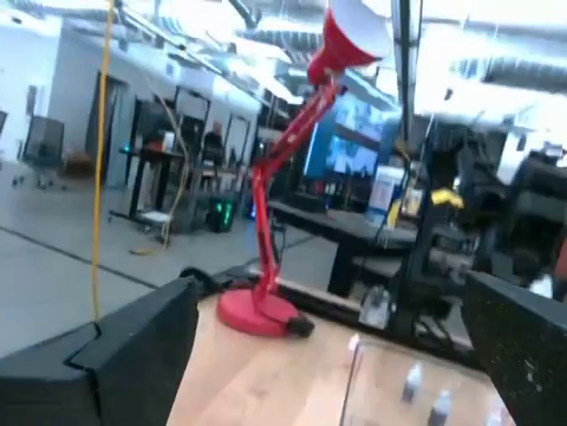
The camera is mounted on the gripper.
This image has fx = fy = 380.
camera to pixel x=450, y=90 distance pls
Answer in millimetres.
about 4311 millimetres
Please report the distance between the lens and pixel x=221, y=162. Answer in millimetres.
about 4638 millimetres
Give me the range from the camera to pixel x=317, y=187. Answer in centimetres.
about 133.2 centimetres
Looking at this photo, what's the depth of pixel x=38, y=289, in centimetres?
about 233.2 centimetres
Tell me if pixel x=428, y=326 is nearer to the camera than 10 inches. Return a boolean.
false
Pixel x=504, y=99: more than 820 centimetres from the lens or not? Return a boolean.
false
